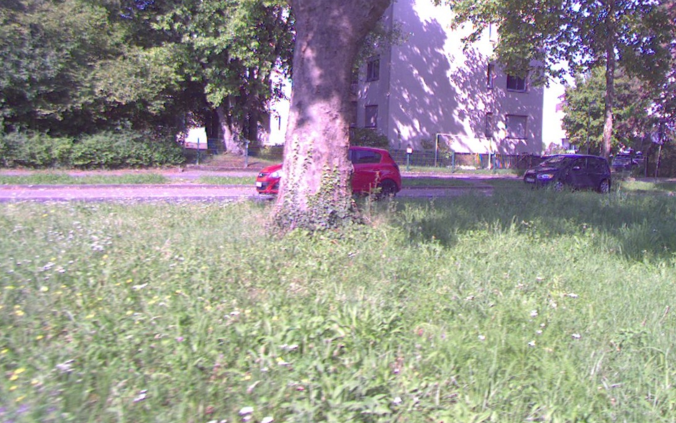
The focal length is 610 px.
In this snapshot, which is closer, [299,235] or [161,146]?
[299,235]

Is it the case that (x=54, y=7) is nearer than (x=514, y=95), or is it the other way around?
(x=54, y=7)

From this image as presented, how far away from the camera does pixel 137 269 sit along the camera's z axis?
499 cm

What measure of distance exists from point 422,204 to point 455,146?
2655 cm

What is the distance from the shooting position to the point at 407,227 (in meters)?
7.13

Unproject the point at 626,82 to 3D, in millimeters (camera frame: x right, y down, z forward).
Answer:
(22189, -9435, 44322)

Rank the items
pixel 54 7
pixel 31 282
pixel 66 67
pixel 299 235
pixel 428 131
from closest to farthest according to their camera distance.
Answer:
1. pixel 31 282
2. pixel 299 235
3. pixel 54 7
4. pixel 66 67
5. pixel 428 131

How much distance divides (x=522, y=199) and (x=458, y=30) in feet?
87.1

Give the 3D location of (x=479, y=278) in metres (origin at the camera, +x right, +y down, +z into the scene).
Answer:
(1.17, 0.53, 5.01)

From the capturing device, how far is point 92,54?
2733 centimetres

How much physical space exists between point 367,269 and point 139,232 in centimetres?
304

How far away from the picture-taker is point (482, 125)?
3575 centimetres

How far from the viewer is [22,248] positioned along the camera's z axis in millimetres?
5760

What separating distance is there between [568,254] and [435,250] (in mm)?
1317

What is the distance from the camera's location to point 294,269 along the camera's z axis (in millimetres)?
5577

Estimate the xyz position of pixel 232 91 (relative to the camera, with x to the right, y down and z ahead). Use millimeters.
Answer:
(-4550, -5060, 27145)

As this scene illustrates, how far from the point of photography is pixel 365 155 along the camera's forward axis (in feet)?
55.3

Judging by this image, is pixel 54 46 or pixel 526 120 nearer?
pixel 54 46

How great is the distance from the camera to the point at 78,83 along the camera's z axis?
75.3 ft

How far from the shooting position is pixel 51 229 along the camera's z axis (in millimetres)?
6555

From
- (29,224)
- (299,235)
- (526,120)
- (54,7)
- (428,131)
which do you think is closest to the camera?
(299,235)

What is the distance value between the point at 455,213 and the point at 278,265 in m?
3.58

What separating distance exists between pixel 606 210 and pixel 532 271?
4625 mm
